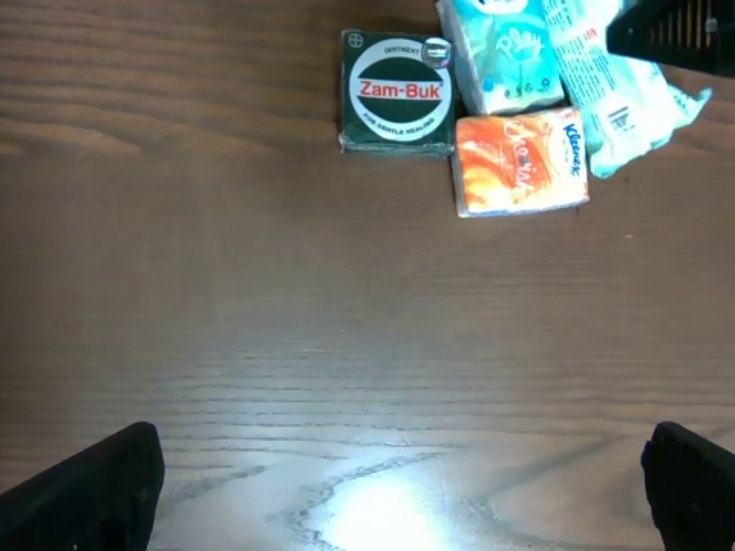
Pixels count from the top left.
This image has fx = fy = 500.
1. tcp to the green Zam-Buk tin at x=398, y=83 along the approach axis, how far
217 mm
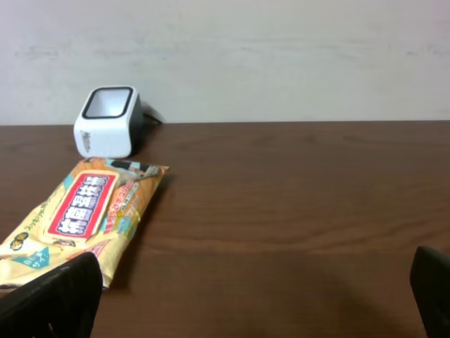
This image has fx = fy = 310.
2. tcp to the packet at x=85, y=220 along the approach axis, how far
181 mm
